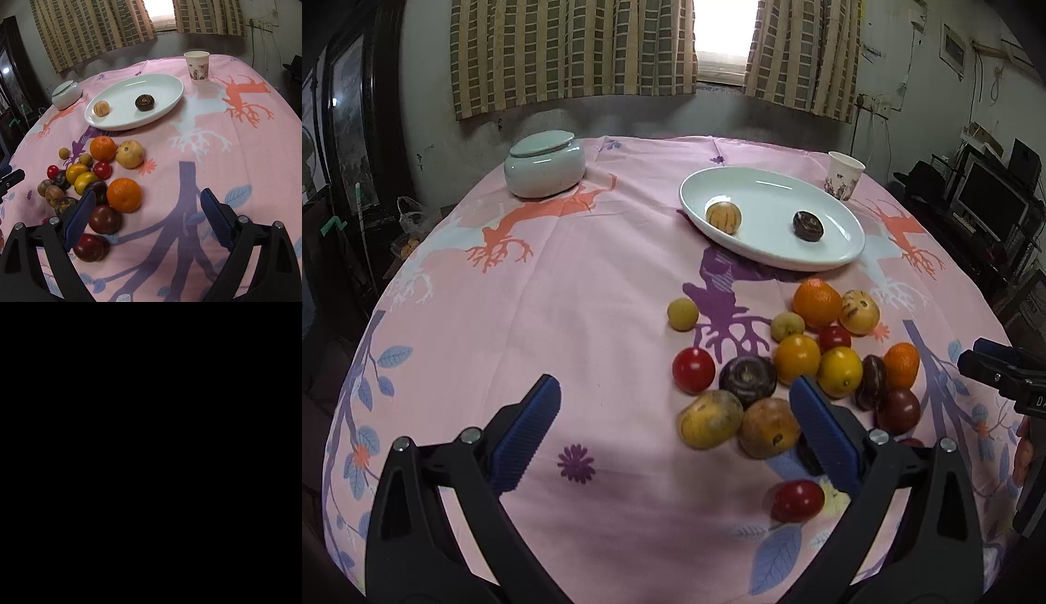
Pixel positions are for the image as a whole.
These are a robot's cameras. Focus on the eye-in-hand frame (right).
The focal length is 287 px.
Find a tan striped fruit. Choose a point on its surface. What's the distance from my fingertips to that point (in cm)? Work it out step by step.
Where the fingertips would meet: at (673, 368), depth ≈ 13.1 cm
Tan striped fruit: at (723, 215), depth ≈ 30.9 cm
Forward = object depth - fingertip depth = 30.9 - 13.1 = 17.8 cm
Right of the fingertips ≈ 5.5 cm
Down from the fingertips ≈ -12.3 cm
Distance = √(forward² + right² + down²) = √(17.8² + 5.5² + (-12.3)²) = 22.3 cm
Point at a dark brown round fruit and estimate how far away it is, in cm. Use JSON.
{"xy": [808, 226], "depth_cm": 32.5}
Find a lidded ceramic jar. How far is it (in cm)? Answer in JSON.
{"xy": [544, 164], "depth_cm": 35.8}
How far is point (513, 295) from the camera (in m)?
0.249
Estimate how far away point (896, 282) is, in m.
0.298
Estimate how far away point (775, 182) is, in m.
0.427
